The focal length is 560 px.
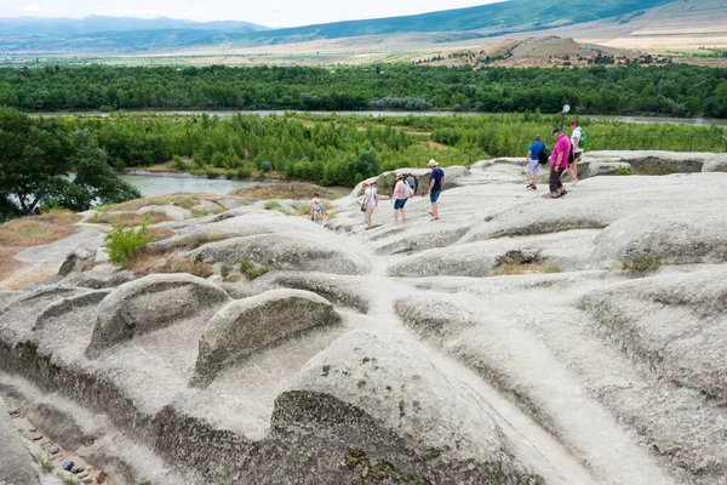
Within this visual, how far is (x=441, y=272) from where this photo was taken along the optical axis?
1930 centimetres

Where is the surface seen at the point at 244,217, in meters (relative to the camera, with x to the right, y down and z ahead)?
(-5.80, -1.21, 27.31)

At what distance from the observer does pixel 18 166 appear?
51.9 meters

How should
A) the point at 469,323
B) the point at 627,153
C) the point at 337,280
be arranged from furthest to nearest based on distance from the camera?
1. the point at 627,153
2. the point at 337,280
3. the point at 469,323

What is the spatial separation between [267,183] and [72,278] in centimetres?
5249

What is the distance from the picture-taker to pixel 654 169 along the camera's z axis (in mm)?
32375

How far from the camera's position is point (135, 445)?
42.2 feet

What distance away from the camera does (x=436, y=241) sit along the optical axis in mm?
22531

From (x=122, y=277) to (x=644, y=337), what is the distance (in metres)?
18.5

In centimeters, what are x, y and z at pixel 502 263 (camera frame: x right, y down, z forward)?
(457, 70, 1853)

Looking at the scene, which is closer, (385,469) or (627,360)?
(385,469)

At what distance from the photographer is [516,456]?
906 cm

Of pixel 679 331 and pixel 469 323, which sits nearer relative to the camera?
pixel 679 331

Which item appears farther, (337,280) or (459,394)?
(337,280)

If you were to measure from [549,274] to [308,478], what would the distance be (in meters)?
9.68

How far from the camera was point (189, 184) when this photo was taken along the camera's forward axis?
76812mm

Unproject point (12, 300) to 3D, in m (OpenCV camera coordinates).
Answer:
(-12.18, 2.00, 19.53)

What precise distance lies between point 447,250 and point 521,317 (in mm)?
6337

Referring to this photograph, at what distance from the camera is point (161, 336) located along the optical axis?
52.1 feet

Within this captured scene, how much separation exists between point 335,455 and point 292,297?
5.34 meters

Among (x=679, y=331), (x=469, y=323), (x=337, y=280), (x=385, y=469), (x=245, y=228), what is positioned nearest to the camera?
(x=385, y=469)

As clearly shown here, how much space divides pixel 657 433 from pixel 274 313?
340 inches

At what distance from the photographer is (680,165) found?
105 ft
